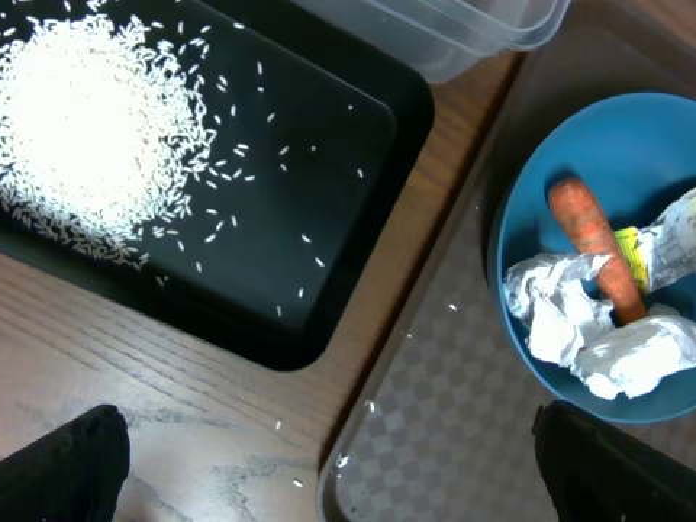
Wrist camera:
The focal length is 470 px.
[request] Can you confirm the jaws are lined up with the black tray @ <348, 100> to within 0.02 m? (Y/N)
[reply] N
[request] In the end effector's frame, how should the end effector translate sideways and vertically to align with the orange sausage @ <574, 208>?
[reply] Right by 15.8 cm, down by 2.9 cm
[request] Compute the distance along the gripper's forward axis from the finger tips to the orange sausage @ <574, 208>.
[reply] 21.4 cm
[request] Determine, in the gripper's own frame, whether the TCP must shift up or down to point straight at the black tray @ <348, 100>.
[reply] Up
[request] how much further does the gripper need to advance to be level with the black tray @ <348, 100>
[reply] 24.5 cm
